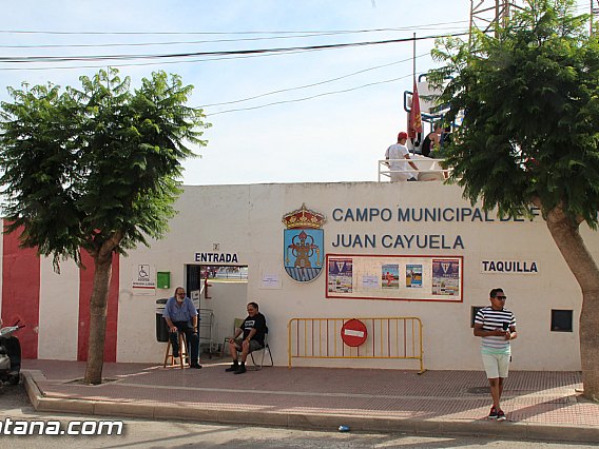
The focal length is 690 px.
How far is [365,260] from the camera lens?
13736 mm

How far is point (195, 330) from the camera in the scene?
14.5 metres

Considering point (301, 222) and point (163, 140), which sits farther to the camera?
point (301, 222)

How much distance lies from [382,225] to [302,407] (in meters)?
4.58

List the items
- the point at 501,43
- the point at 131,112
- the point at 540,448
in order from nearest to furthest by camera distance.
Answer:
the point at 540,448 → the point at 501,43 → the point at 131,112

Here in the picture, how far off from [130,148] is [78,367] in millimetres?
5768

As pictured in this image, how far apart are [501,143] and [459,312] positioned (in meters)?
4.30

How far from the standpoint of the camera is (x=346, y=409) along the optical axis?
1015 centimetres

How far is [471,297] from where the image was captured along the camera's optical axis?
1303cm

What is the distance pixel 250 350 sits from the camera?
44.1 feet

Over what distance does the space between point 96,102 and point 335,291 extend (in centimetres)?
578

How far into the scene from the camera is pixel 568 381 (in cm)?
1161

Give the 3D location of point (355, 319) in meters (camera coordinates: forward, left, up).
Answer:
(13.57, -1.11, -1.87)

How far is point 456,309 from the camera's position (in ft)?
43.0

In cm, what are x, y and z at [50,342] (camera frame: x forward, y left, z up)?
(1596, 575, -271)

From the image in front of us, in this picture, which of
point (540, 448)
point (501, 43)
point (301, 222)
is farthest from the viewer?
point (301, 222)

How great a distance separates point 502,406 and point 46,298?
1071cm

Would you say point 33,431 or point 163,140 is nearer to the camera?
point 33,431

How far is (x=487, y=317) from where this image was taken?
9.29 meters

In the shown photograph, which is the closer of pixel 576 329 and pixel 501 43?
pixel 501 43

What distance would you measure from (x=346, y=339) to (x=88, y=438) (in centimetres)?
575

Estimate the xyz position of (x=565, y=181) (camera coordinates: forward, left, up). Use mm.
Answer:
(9382, -3620, 580)

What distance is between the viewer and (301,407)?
1034 cm
